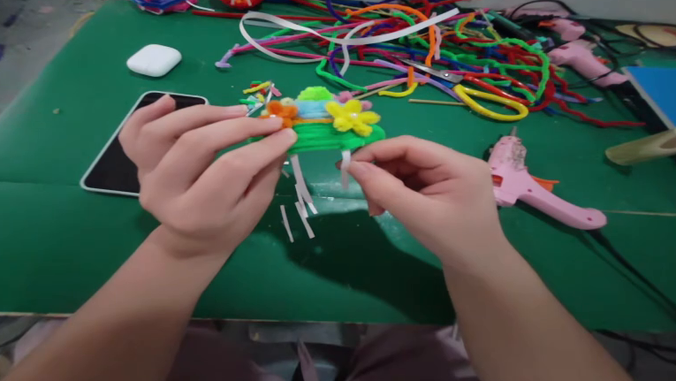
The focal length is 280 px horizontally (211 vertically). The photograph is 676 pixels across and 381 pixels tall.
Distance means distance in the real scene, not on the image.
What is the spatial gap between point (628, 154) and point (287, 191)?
39.0cm

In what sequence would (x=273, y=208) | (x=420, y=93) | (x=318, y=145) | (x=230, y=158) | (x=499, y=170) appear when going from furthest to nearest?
(x=420, y=93) > (x=499, y=170) > (x=273, y=208) > (x=318, y=145) > (x=230, y=158)

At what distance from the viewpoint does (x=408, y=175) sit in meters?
0.17

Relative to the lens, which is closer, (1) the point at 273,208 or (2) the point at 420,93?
(1) the point at 273,208

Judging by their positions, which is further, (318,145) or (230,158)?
(318,145)

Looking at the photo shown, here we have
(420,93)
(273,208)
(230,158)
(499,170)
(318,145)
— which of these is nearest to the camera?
(230,158)

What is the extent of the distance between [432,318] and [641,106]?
0.47 metres

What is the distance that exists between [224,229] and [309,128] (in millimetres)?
77

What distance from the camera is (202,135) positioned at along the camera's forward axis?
107mm

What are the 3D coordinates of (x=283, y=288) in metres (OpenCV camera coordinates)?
(-0.046, 0.102, 0.250)

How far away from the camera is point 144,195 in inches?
4.73

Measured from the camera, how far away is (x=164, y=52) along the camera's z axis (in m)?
0.29

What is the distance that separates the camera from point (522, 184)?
0.978 ft

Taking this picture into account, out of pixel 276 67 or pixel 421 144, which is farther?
pixel 276 67

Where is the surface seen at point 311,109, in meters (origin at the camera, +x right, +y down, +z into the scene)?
(-0.014, -0.057, 0.140)

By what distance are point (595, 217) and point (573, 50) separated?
346 millimetres

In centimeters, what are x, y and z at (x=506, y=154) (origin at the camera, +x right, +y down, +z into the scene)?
(17.9, -5.3, 30.7)

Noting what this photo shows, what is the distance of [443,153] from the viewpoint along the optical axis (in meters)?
0.14

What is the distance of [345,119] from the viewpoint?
13.5cm

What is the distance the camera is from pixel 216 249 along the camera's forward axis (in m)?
0.16

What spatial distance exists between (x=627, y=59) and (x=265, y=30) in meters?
0.58

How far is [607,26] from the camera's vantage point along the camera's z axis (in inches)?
18.10

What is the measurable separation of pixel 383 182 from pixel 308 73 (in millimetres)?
283
